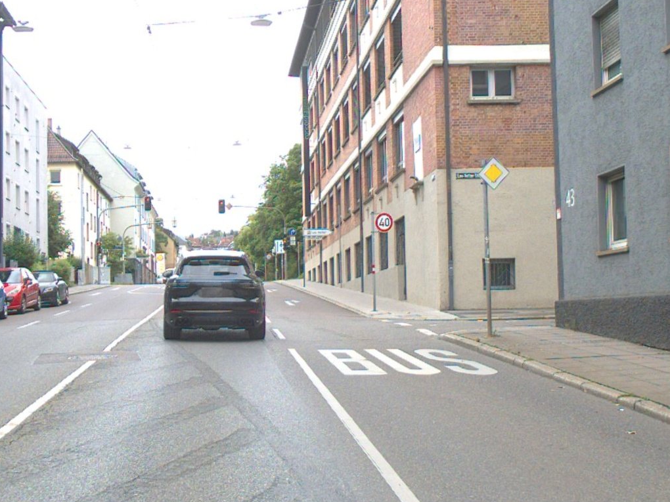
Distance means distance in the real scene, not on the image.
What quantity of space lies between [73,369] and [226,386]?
2.99m

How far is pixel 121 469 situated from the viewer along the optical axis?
25.3 ft

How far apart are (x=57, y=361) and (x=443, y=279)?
17688 millimetres

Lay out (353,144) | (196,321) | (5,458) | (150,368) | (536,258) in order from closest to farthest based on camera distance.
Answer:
(5,458), (150,368), (196,321), (536,258), (353,144)

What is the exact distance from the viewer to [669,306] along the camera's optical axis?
15872 millimetres

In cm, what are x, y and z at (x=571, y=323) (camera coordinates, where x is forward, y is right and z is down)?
(2015, 437, 128)

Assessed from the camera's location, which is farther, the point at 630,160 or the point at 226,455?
the point at 630,160

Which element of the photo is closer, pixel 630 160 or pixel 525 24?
pixel 630 160

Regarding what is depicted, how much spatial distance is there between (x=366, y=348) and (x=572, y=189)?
5157mm

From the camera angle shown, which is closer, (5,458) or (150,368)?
(5,458)

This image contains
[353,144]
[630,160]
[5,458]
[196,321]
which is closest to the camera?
[5,458]

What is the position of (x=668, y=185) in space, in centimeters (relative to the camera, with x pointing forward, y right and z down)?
(1603, 486, -92)

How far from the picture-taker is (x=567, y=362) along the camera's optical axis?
14.6 m

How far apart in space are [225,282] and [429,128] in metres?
15.2

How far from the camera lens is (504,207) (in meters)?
32.2

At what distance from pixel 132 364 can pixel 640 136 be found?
28.0ft

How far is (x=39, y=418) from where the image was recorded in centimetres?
1008

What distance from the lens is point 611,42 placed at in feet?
60.6

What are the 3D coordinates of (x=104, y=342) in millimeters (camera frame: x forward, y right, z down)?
(19079, -4198, 1591)

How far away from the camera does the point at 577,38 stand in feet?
64.8

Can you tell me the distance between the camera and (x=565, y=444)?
9096 mm

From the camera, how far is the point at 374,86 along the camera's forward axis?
44549 mm

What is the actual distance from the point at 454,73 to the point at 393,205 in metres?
8.76
